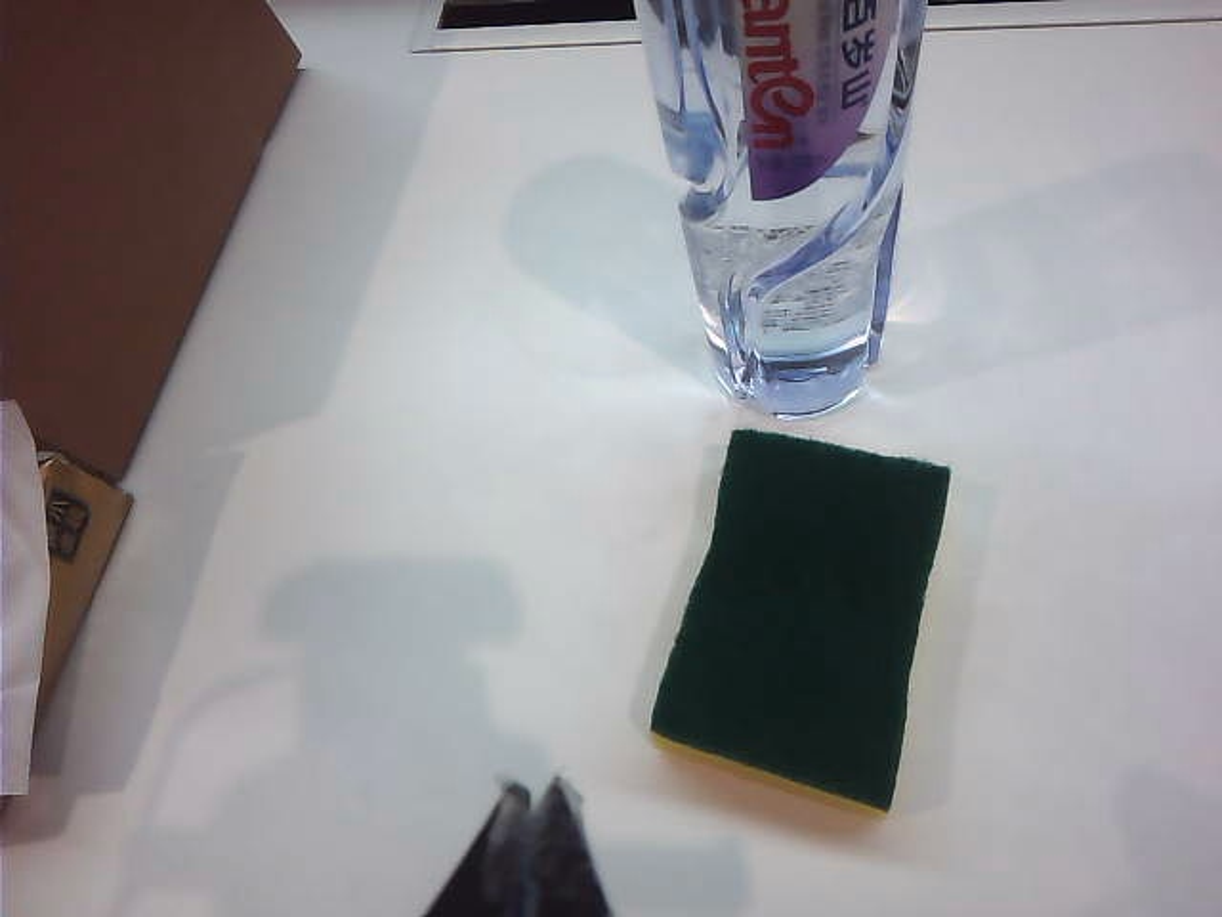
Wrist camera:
The actual distance between the bottle seen at (787, 213) and the sponge seen at (806, 612) is close to 11.6 cm.
The estimated width of the sponge is 6.6 cm.
Comparing how far the sponge and the bottle are from the camera, the nearer is the bottle.
The object referred to as the sponge is roughly 9.9 cm long.
